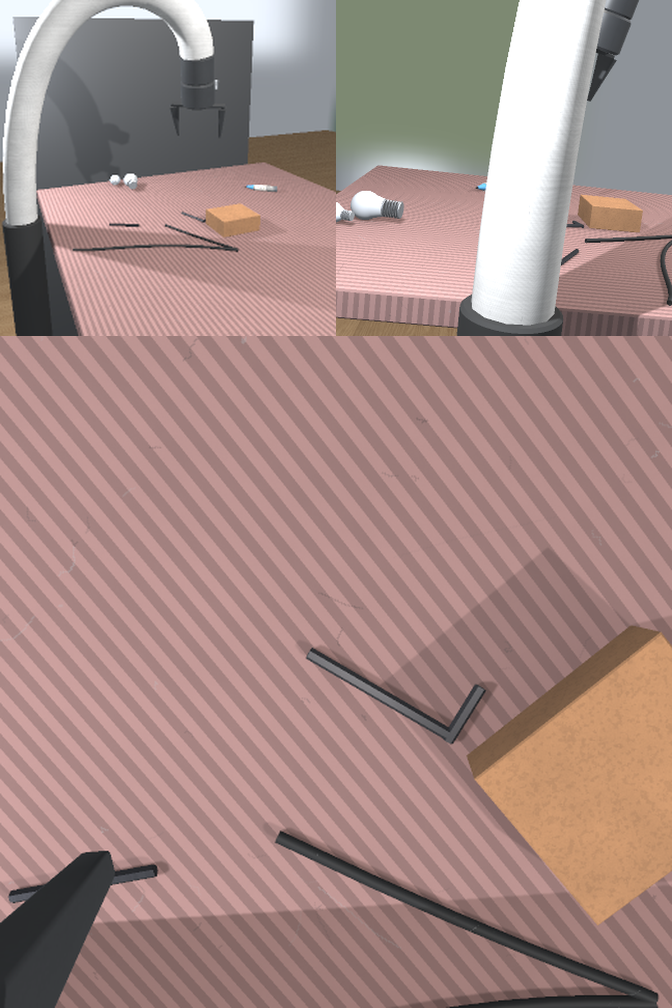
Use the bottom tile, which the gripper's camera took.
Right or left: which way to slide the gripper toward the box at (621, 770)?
right

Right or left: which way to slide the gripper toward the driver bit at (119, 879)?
left

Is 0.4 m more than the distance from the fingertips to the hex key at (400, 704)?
yes

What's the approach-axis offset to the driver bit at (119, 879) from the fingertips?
17.3 cm

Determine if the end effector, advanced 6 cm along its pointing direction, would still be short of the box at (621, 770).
yes

